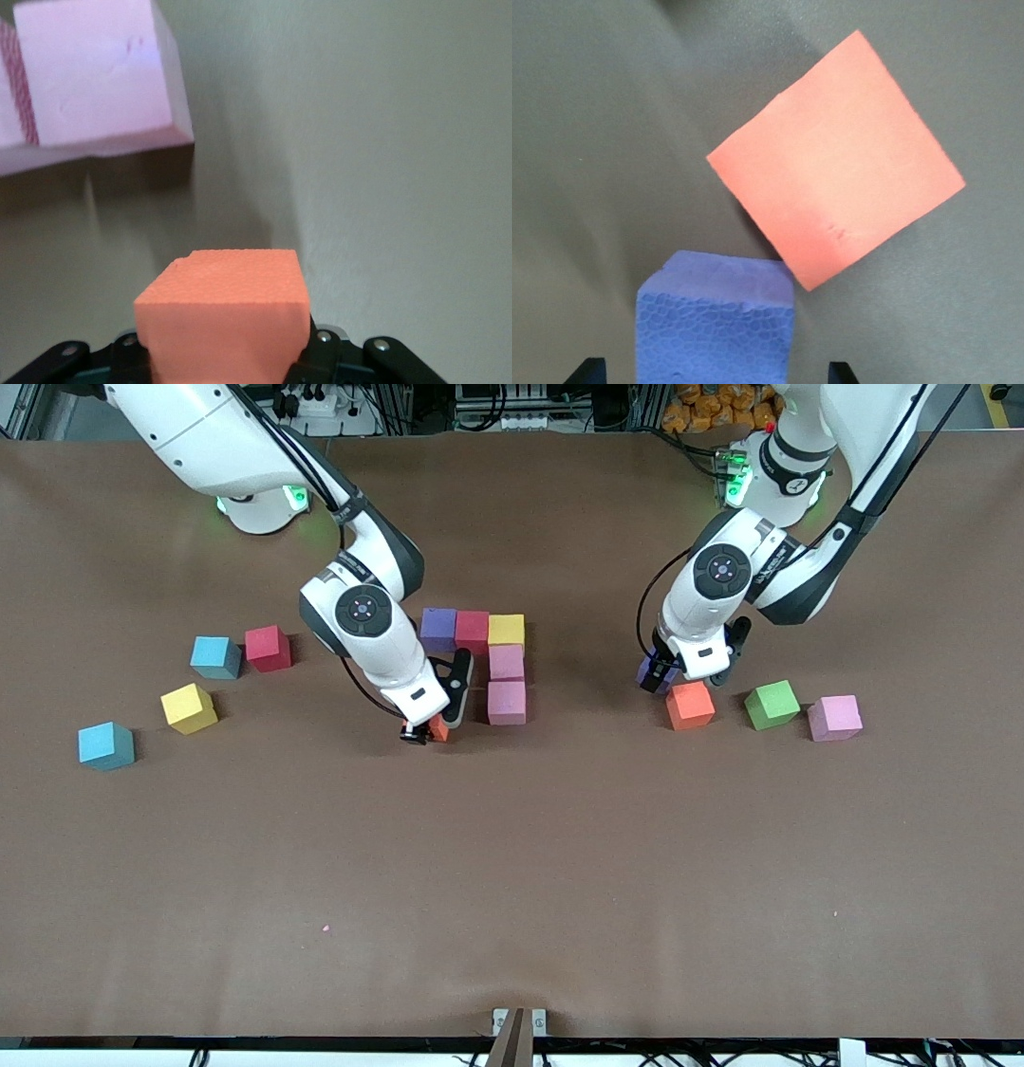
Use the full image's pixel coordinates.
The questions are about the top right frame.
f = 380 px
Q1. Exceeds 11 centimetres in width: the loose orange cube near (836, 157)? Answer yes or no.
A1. no

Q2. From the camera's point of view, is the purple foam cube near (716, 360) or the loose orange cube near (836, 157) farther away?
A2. Depth comparison of the loose orange cube near (836, 157) and the purple foam cube near (716, 360): the farther is the purple foam cube.

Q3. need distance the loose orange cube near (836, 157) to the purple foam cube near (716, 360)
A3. The 3D distance between the loose orange cube near (836, 157) and the purple foam cube near (716, 360) comes to 0.084 metres.

